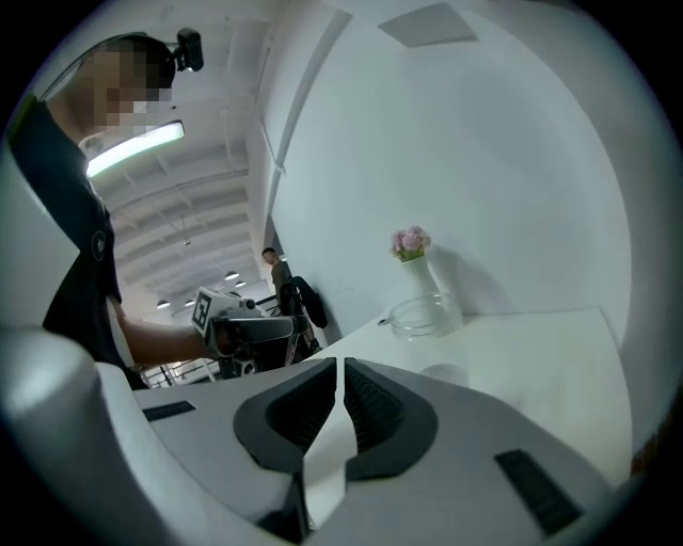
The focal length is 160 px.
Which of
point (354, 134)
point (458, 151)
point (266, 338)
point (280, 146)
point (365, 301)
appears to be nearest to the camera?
point (266, 338)

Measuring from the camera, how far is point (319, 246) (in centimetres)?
116.8

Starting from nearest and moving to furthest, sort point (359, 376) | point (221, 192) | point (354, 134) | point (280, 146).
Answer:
point (359, 376), point (354, 134), point (280, 146), point (221, 192)

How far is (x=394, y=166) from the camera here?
1.584 feet

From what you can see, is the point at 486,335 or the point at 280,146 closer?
the point at 486,335

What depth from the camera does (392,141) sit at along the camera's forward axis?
444 millimetres

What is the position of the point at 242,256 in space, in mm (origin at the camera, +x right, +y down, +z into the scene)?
(-3485, -625, 5106)

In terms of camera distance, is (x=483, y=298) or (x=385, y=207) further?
(x=385, y=207)

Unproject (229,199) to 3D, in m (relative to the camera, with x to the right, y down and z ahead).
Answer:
(-2.640, -1.752, 3.141)

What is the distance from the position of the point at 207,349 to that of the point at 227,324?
6.4cm

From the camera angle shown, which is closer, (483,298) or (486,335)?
(486,335)

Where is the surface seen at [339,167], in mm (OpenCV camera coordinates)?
(-11, -517, 698)

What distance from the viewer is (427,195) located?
43.3cm

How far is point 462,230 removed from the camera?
0.383m

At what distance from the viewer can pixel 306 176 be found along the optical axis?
0.979m

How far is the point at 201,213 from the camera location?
2886 millimetres

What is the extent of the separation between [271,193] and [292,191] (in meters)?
0.602

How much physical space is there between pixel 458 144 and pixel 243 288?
6050 mm

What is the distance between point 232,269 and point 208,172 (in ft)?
12.531

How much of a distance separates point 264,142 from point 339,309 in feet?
6.053

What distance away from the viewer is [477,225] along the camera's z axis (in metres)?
0.343

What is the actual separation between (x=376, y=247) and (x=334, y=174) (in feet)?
1.455

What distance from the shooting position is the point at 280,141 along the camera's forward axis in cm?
100.3
